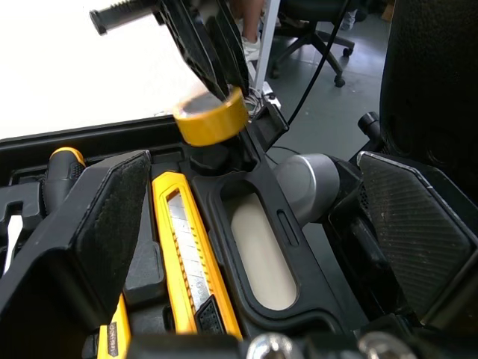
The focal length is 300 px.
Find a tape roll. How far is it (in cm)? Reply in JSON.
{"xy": [208, 121], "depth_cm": 18.8}
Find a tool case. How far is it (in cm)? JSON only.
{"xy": [244, 175], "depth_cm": 22.4}
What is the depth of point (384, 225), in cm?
8.7
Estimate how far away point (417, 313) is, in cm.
7.1
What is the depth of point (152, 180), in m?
0.224
